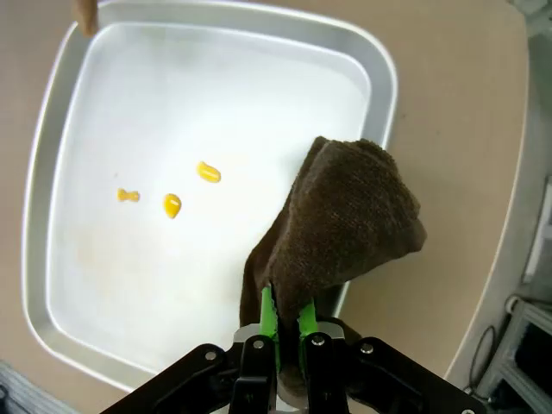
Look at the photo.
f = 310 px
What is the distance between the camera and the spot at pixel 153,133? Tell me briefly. Roughly 9.6 inches.
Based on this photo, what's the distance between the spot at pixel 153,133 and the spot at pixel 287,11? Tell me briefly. I'd say 5.8 inches.
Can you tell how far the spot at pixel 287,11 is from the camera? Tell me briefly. Roughly 8.4 inches.
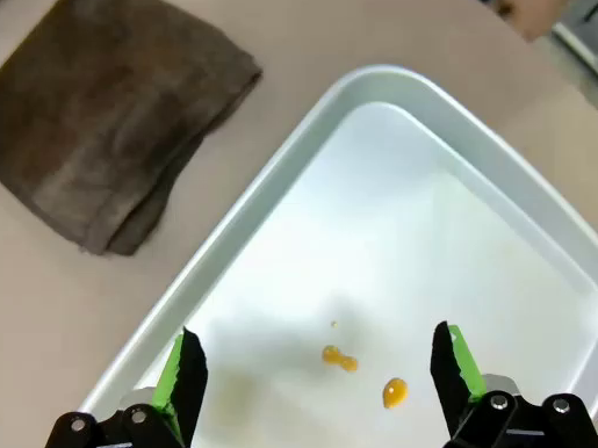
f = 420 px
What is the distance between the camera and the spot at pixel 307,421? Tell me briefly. Roughly 9.3 inches.
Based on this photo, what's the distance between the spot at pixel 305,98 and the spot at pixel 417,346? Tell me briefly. I'd say 6.8 inches.
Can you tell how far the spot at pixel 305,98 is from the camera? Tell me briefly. Roughly 10.5 inches.
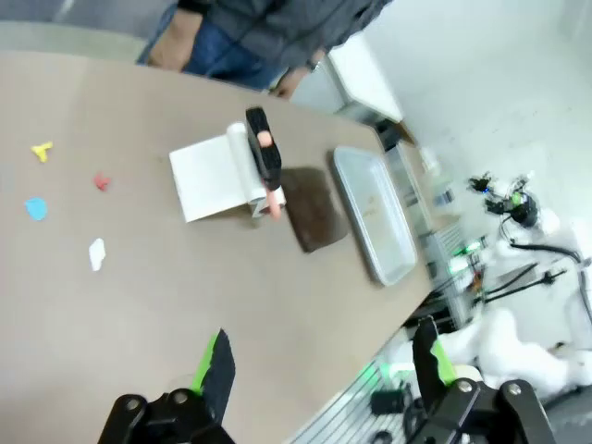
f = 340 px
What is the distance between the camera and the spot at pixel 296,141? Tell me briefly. Roughly 28.2 inches.
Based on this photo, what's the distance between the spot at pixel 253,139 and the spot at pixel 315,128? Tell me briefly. I'd say 17.8 inches.
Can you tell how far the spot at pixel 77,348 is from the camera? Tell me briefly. Roughly 10.6 inches.
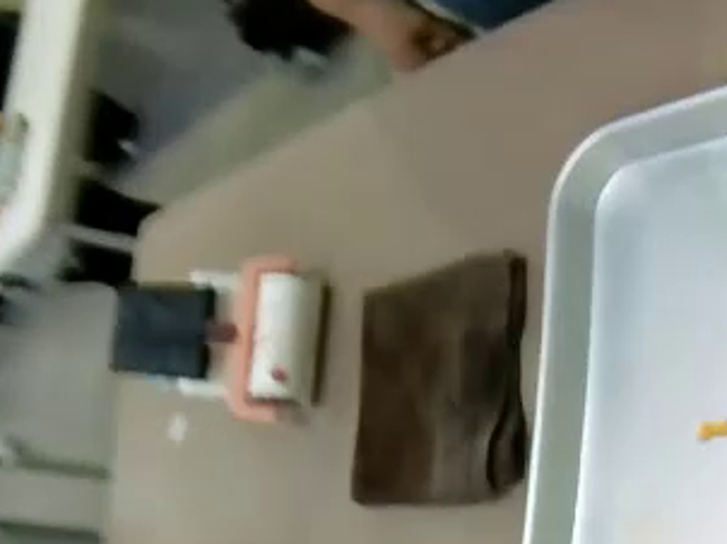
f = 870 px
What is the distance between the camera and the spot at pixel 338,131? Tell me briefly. Roughly 31.4 inches.
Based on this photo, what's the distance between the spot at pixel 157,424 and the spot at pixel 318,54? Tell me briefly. I'd say 67.7 inches.
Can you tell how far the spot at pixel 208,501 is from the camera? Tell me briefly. Roughly 33.7 inches.
